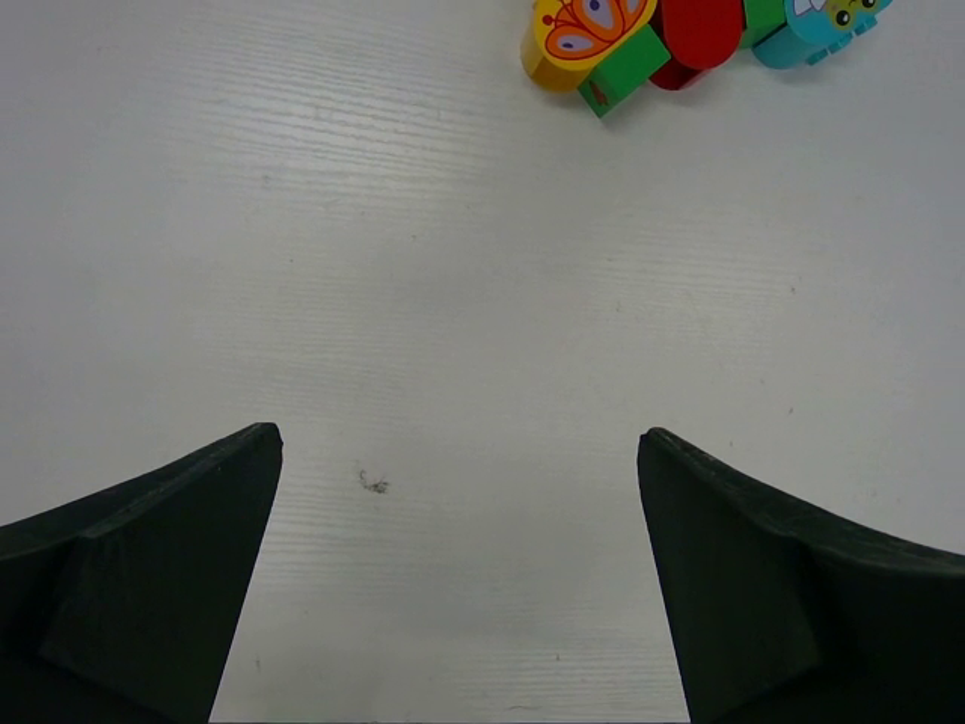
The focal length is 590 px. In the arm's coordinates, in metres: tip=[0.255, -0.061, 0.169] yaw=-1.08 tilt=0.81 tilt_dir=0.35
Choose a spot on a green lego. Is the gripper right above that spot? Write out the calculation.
Green lego: at (641, 56)
Where the gripper would land: (421, 377)
Gap right in the image ≈ 0.097 m
Gap up in the image ≈ 0.150 m
Image right, in the arm's axes = (cos(yaw), sin(yaw)) = (cos(-1.08), sin(-1.08)) = (0.471, -0.882)
Image up, in the arm's axes = (-sin(yaw), cos(yaw)) = (0.882, 0.471)
Move = gap right × image right + gap up × image up = 0.097 × (0.471, -0.882) + 0.150 × (0.882, 0.471) = (0.178, -0.015) m
New position = tip + move = (0.255, -0.061) + (0.178, -0.015) = (0.433, -0.076) m
Length of the move = √(0.178² + (-0.015)²) = 0.179 m
Lined up (within 0.02 m)? 0.179 ≥ 0.02, so no
